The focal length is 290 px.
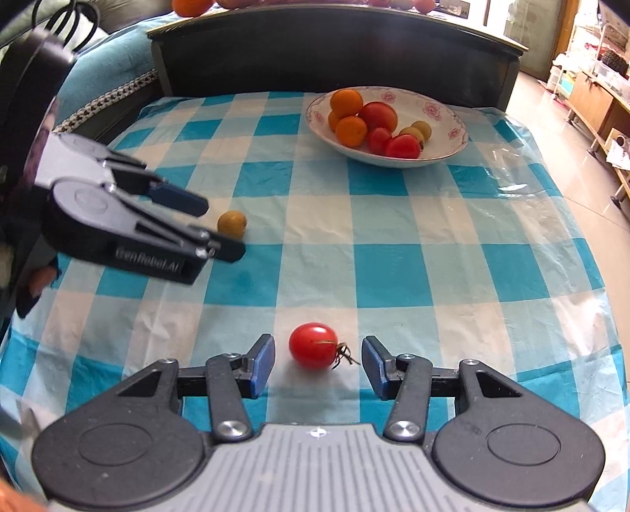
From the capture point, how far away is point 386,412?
0.503 ft

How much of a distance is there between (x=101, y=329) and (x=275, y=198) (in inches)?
7.29

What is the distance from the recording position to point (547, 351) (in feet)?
0.519

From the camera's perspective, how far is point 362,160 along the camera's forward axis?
0.811 feet

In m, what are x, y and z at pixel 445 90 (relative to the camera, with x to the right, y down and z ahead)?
(0.186, -0.267, 0.337)

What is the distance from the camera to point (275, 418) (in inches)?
6.07

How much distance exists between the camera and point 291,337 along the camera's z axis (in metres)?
0.149

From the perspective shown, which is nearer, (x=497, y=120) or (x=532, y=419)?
(x=532, y=419)

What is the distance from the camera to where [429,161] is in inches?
8.99

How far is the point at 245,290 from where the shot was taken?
0.665ft

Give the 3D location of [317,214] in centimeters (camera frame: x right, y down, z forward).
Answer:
(-0.1, -4.9, 24.0)

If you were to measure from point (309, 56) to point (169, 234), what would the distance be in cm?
36.0

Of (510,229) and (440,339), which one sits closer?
(440,339)

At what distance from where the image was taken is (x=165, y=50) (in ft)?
1.205

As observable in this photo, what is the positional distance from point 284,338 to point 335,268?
0.205ft

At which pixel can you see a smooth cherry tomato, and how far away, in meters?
[313,345], 0.143 meters

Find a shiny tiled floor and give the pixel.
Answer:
[551, 118]

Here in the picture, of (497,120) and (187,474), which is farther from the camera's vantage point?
(497,120)

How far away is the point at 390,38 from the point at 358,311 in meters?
0.363
